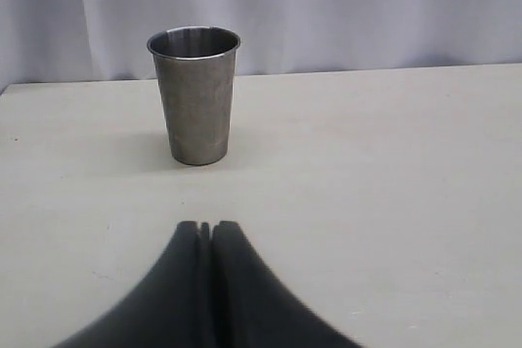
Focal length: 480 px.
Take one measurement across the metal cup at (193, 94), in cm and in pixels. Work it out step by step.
True size: about 14.4 cm
Edges: (193, 26), (193, 165)
Apparent size = 165 - 26 = 139 px
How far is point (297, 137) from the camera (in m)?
0.538
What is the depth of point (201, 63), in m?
0.430
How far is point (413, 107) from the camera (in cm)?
58.5
